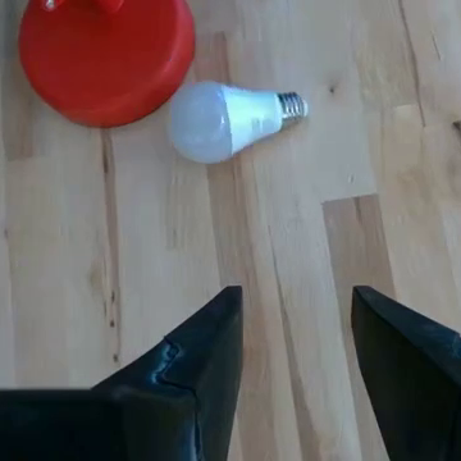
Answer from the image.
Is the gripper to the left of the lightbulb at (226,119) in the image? No.
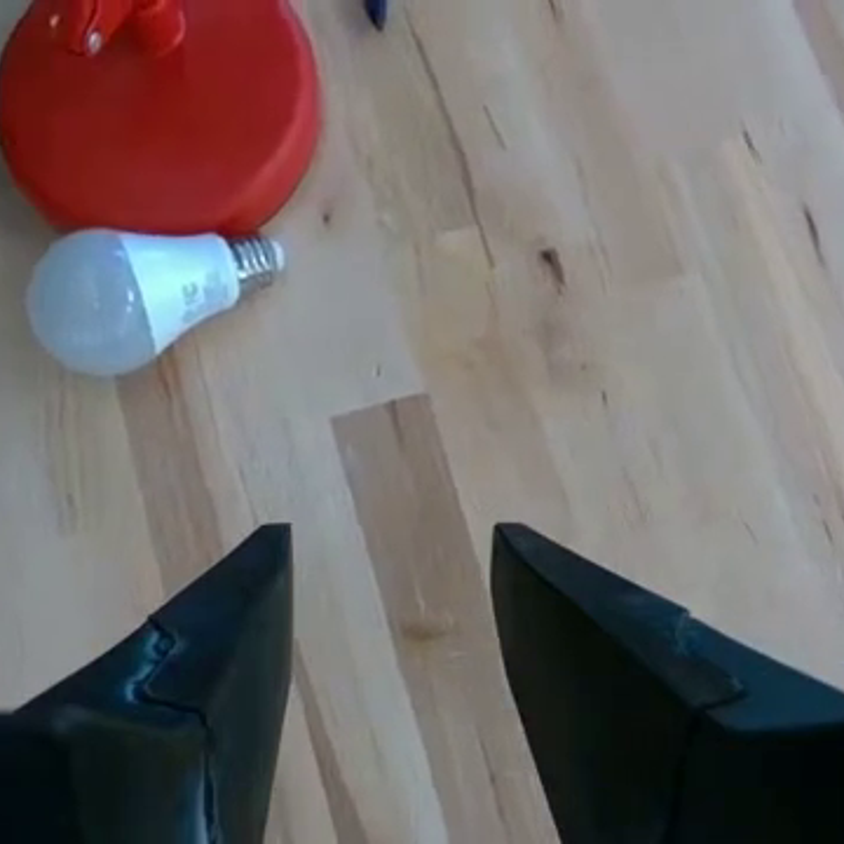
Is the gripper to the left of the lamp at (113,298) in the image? No.
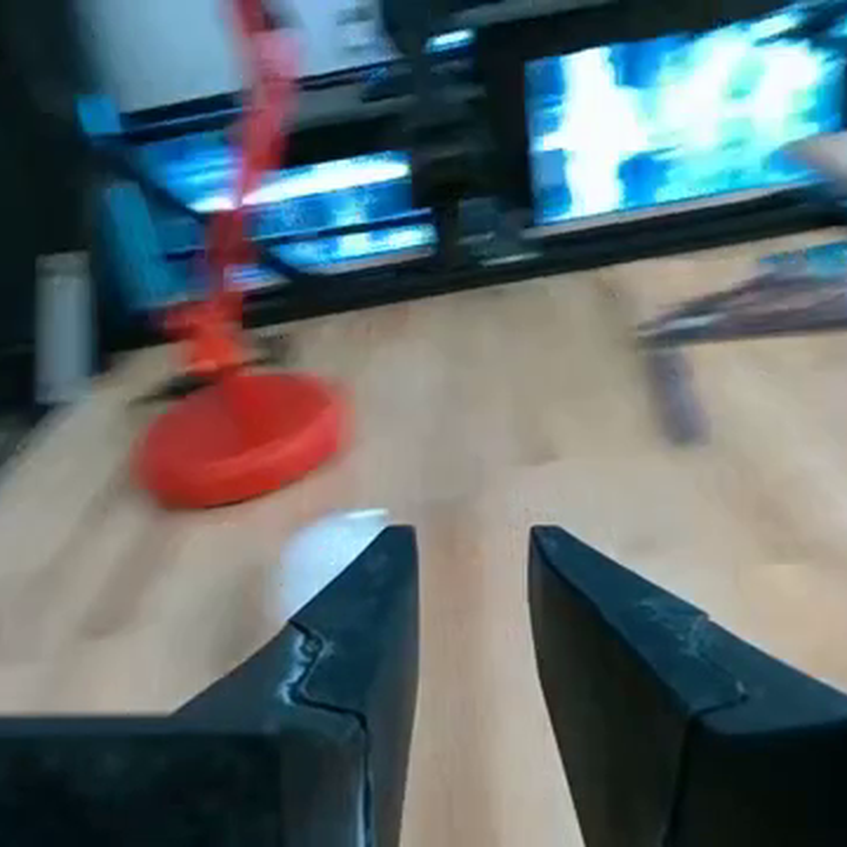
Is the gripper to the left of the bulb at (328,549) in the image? No.
